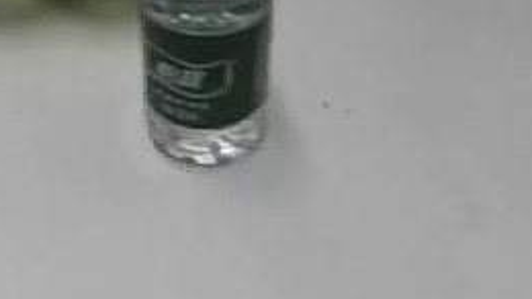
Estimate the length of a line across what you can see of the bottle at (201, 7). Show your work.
Physical span ≈ 5.5 cm
Opposite edges: (138, 7), (273, 7)
Apparent span = 273 − 138 = 135 px
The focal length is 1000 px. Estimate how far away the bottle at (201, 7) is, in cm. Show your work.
Distance = focal length × physical span ÷ apparent span = 1000 × 5.5 ÷ 135 = 40.7 cm
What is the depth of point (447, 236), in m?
0.440
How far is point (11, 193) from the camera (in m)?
0.468
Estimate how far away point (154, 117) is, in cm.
45.9
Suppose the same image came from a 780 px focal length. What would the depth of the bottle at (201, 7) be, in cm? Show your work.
Distance = focal length × physical span ÷ apparent span = 780 × 5.5 ÷ 135 = 31.8 cm
